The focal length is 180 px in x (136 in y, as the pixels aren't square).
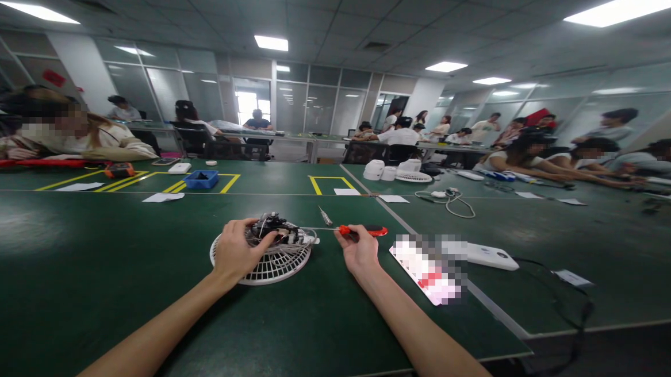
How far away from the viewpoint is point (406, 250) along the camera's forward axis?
17.22 inches

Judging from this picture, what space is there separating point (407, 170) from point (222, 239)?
1050 millimetres

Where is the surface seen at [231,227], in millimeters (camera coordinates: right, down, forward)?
(-188, 94, 304)

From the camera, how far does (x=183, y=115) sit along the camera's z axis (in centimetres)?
213.7

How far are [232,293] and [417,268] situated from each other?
1.130 feet

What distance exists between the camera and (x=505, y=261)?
0.464 meters

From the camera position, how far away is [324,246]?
45.1cm

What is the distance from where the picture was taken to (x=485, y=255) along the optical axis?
1.537ft

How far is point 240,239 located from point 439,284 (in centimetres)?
38.3

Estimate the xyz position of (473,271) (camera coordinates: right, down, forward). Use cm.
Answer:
(30.0, 24.6, 43.0)

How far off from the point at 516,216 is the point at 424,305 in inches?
28.69

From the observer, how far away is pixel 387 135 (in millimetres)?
2919

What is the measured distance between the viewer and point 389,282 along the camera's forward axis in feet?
0.967

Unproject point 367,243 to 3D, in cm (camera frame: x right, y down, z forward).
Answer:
(5.8, 13.5, 33.9)

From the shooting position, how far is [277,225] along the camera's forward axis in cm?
35.0

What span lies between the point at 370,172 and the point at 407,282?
0.783 m

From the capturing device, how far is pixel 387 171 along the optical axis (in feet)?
3.546
